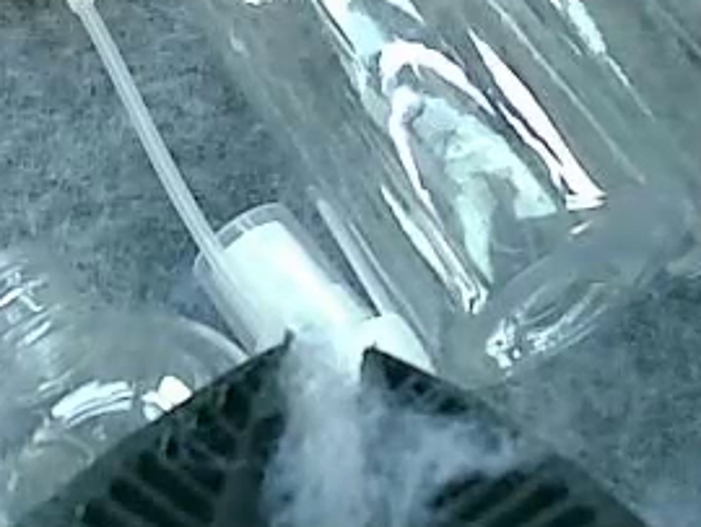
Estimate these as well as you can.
> What depth would a depth sensor at the camera report for pixel (247, 40)? Use cm.
20.1 centimetres
> Which is nearer to us in this shot, pixel (66, 89) or pixel (73, 432)?
pixel (73, 432)
> closest to cam between pixel (520, 520) and pixel (6, 247)?
pixel (520, 520)
> What's the z-distance of pixel (572, 421) from the camera? Use cm.
17.9 centimetres
> Checking: how far is pixel (6, 247) from pixel (73, 432)? Use cm.
4.3 centimetres
> Is pixel (616, 377) at less than 43 centimetres from the camera? Answer yes or no.
yes
> How far are pixel (572, 421) and pixel (616, 377) from each other? Use cm.
1.0 centimetres
